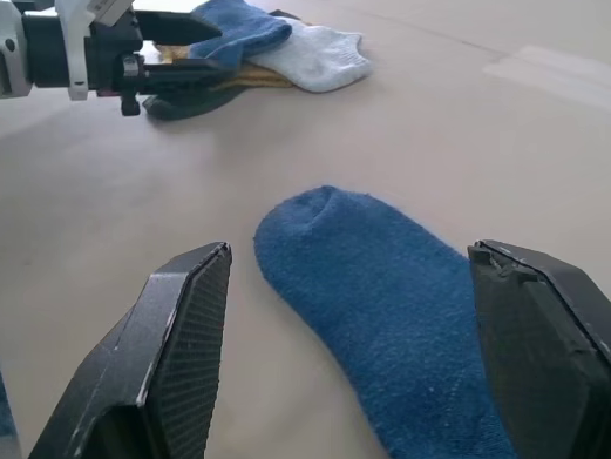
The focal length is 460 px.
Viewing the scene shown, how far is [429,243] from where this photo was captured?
20.7cm

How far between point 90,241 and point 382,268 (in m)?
0.17

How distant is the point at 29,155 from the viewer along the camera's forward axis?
1.139ft

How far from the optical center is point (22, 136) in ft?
1.22

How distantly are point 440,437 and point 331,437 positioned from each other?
3.8cm

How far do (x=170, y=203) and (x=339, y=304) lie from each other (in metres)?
0.14

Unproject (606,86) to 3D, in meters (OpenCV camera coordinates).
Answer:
(0.197, -0.094, 0.293)

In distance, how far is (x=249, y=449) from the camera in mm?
166

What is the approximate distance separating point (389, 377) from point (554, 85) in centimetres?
24.6

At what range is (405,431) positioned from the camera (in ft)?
0.50

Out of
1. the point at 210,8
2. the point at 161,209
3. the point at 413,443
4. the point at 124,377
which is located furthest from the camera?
the point at 210,8

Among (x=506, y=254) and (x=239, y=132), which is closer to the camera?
(x=506, y=254)

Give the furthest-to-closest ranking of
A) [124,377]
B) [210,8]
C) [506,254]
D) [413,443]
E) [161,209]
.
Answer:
1. [210,8]
2. [161,209]
3. [413,443]
4. [506,254]
5. [124,377]

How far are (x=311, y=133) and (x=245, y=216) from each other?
8.6 centimetres

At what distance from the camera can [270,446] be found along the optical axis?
0.543 ft

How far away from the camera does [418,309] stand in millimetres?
183

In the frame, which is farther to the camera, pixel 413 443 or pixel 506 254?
pixel 413 443

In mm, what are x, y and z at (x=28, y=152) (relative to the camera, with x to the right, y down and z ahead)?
(-215, -60, 352)

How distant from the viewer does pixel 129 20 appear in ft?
0.99

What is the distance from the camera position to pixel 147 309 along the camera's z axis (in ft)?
0.23

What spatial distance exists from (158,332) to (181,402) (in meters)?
0.01

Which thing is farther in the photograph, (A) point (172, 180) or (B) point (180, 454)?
(A) point (172, 180)

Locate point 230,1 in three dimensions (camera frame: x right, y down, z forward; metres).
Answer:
(-0.069, -0.210, 0.413)
